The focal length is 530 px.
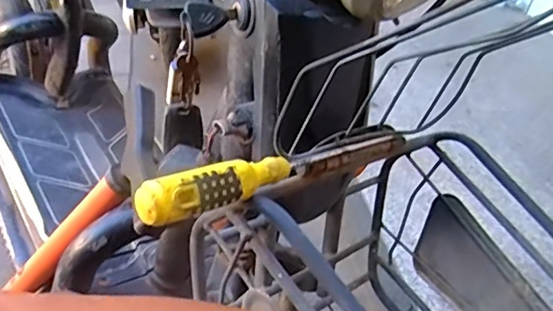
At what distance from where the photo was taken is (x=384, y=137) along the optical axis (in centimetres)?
44.2

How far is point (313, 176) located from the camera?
0.39 m

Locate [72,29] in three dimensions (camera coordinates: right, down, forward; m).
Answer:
(-0.330, -0.204, 0.855)

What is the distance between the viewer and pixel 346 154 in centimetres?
41.1

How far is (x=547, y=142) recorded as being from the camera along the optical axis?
54.62 inches

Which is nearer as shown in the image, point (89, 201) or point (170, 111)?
point (170, 111)

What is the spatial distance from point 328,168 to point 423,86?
1206mm

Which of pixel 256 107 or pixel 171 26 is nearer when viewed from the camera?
pixel 256 107

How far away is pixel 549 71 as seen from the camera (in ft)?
5.83

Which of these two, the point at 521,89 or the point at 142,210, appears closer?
the point at 142,210

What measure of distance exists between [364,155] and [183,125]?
0.15 metres

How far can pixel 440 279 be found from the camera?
0.54 m

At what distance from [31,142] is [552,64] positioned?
1701 millimetres

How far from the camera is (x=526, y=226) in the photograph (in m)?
1.09

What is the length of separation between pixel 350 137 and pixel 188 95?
0.449 feet

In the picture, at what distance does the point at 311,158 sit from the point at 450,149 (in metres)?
0.97

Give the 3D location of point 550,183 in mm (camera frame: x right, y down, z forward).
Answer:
(640, 65, 1233)

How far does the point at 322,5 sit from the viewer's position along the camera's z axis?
16.23 inches

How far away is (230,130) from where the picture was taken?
42.0 centimetres

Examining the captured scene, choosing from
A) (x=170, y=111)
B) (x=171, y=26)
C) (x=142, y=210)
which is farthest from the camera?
(x=171, y=26)

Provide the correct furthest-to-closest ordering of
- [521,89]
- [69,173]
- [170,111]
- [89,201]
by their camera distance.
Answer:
[521,89] → [69,173] → [89,201] → [170,111]

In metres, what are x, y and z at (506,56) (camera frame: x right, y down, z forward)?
(0.777, -0.333, 1.783)

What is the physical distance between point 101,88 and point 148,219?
82.7 cm
